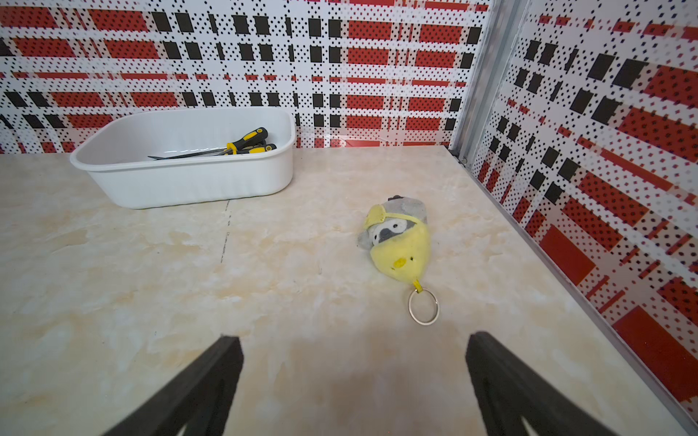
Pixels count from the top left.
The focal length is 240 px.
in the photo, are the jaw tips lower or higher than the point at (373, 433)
Higher
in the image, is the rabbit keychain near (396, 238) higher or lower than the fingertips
Higher
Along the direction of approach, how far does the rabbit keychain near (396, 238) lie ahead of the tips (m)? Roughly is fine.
0.13 m
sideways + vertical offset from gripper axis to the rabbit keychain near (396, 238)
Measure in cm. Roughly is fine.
Right: 4 cm, then down: 3 cm
